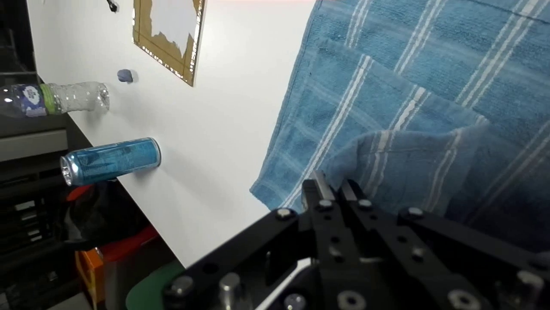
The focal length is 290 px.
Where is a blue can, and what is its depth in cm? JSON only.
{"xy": [114, 161], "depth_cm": 55.2}
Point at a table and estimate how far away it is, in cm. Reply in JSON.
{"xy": [224, 142], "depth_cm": 46.2}
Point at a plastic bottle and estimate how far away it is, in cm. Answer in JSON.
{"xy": [73, 97], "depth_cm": 68.7}
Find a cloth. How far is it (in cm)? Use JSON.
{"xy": [485, 51], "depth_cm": 22.0}
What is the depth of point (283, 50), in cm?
34.6
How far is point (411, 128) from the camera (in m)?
0.263
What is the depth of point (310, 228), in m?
0.116
